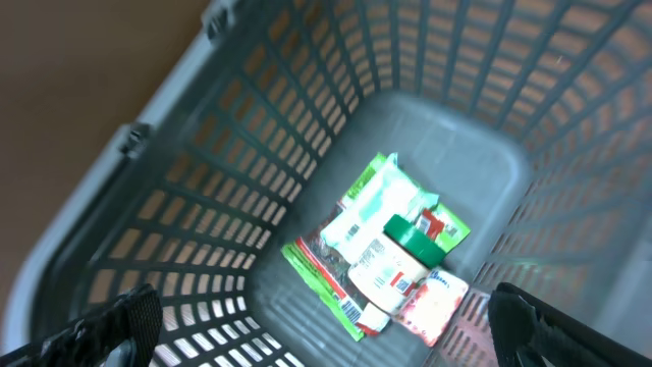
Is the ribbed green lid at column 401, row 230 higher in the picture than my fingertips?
Yes.
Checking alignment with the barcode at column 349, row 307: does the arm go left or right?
Looks like right.
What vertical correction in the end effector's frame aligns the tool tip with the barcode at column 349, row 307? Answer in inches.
The gripper should go 8.7 inches down.
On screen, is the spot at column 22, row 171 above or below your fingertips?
In the photo, the spot at column 22, row 171 is above the fingertips.
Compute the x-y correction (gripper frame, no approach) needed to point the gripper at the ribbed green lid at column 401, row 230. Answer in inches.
It's 2.9 inches right and 4.4 inches down.
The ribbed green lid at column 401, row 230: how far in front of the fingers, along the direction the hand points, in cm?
About 20.0 centimeters.
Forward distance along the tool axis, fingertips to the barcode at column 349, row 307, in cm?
20.7 centimeters ahead.
